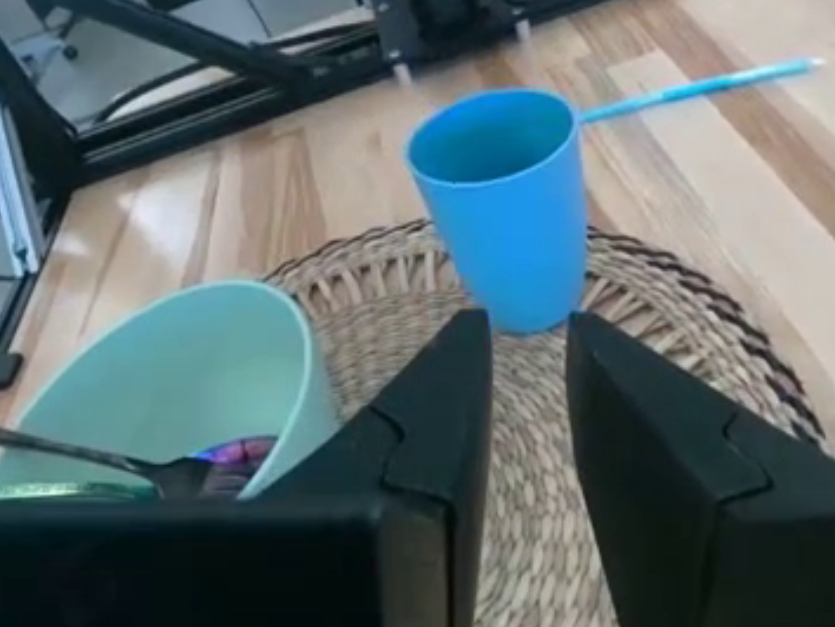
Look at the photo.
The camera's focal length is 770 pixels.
Would pushing the thin blue utensil located at 793,67 toward the cup located at 494,152 send it rightward in this image? Return JSON.
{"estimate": "no"}
Viewed from the camera, which direction does the thin blue utensil located at 793,67 move if it trades places with the cup located at 494,152: left or right? Return JSON.
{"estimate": "left"}
